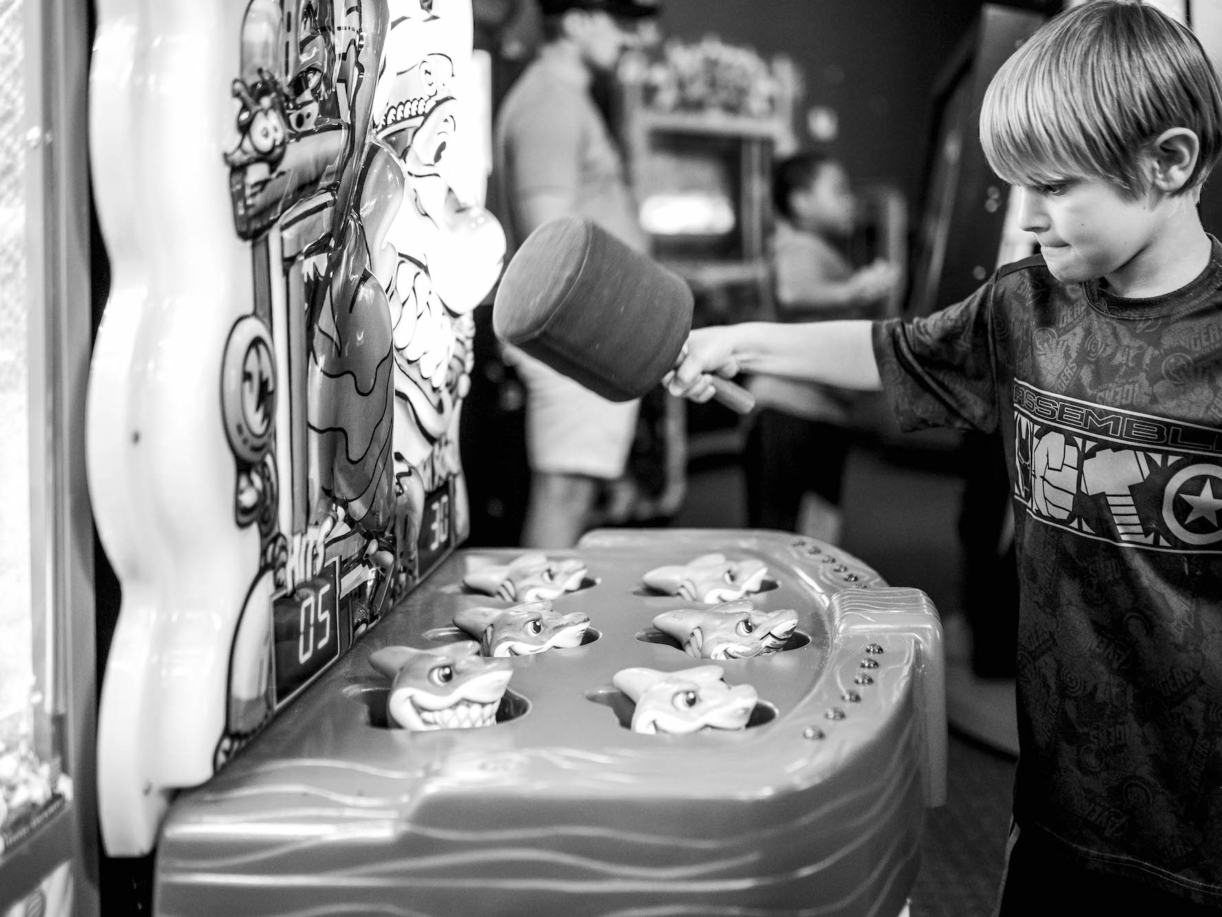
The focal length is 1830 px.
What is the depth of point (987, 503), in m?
3.26
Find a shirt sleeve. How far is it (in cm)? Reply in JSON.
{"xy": [941, 367], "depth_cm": 184.0}
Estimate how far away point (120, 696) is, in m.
1.40
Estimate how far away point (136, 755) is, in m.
1.39
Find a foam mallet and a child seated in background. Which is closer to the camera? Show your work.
Foam mallet: at (597, 313), depth ~ 166.8 cm
Child seated in background: at (795, 406), depth ~ 369.0 cm
Compare the depths: 166.8 < 369.0
Answer: foam mallet
